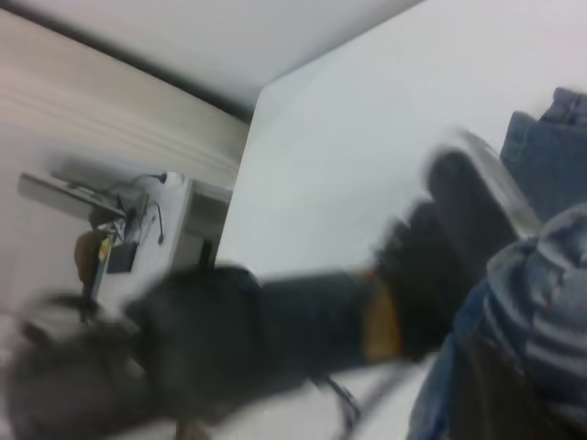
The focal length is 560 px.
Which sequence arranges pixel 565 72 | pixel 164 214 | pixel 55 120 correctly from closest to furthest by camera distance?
pixel 565 72
pixel 55 120
pixel 164 214

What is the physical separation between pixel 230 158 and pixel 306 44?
0.319m

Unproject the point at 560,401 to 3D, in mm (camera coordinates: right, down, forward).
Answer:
(53, 34, 109)

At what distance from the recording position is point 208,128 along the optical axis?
105.3cm

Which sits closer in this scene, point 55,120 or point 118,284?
point 55,120

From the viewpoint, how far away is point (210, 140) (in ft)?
3.456

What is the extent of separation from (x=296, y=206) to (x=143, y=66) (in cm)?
44.1

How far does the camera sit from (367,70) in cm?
70.5

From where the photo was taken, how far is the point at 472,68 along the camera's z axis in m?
0.537

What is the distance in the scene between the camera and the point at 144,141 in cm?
100.8

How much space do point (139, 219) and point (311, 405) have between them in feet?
5.559

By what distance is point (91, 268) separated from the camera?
2.754m

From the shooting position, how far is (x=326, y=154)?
2.444ft

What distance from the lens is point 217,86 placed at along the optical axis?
1.030 metres

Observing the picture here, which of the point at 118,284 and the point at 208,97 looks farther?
the point at 118,284

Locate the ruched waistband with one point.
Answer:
(541, 302)

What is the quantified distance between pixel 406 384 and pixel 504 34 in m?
0.330

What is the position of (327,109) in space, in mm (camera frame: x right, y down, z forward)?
(55, -159, 771)
